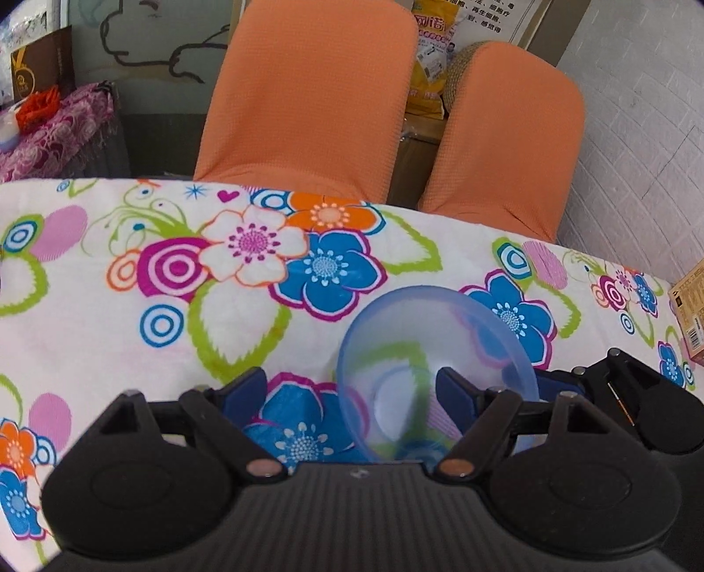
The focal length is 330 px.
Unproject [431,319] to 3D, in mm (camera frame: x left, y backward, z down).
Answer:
(-35, -164, 13)

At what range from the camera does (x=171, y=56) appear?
2.588ft

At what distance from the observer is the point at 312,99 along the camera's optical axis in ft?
1.71

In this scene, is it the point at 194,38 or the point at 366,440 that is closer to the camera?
the point at 366,440

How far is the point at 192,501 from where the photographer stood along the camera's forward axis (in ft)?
0.15

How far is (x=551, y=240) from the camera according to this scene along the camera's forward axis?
76.7cm

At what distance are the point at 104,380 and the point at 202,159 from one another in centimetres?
57.0

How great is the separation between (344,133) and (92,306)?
52.6cm

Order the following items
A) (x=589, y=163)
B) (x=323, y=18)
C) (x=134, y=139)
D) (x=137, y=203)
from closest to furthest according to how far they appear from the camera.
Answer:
(x=137, y=203)
(x=323, y=18)
(x=589, y=163)
(x=134, y=139)

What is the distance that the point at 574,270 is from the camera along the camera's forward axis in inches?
11.40

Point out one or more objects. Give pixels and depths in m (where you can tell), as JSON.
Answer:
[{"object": "floral tablecloth", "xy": [110, 317], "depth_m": 0.148}, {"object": "box", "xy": [689, 317]}]

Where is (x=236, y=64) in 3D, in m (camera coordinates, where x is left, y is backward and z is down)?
(0.234, -0.465, -0.422)

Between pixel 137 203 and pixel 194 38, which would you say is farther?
pixel 194 38

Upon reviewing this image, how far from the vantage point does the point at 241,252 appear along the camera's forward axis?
0.20m

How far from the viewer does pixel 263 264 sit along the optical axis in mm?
196

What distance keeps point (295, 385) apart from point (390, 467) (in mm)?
107

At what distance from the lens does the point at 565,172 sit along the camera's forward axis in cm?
66.1

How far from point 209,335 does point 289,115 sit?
0.52 meters
